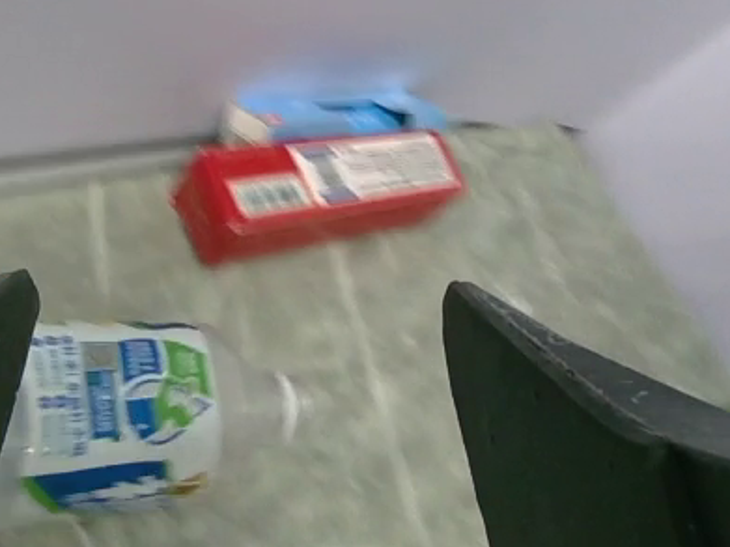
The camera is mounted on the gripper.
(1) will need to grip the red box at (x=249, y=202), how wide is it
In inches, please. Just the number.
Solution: 2.2
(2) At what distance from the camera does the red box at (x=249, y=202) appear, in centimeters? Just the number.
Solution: 36.3
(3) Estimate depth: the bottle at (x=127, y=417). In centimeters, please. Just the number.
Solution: 24.6
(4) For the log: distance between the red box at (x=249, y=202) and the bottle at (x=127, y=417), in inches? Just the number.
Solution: 5.7
